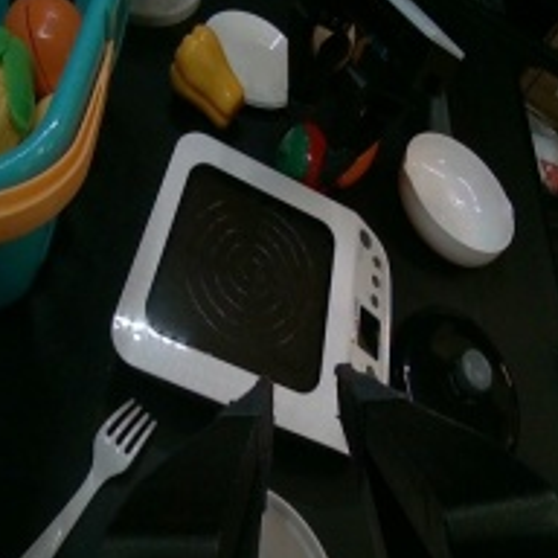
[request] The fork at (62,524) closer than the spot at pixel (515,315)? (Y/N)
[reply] Y
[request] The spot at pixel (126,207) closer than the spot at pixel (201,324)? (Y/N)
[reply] N
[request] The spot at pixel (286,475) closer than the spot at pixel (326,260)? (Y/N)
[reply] Y
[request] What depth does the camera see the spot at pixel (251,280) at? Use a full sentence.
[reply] The estimated depth of the spot at pixel (251,280) from the camera is 12.2 in.
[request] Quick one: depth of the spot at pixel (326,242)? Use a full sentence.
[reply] The camera sees the spot at pixel (326,242) at a depth of 13.6 in.
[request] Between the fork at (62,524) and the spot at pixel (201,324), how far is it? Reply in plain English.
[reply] Straight-line distance, the spot at pixel (201,324) to the fork at (62,524): 4.4 in.
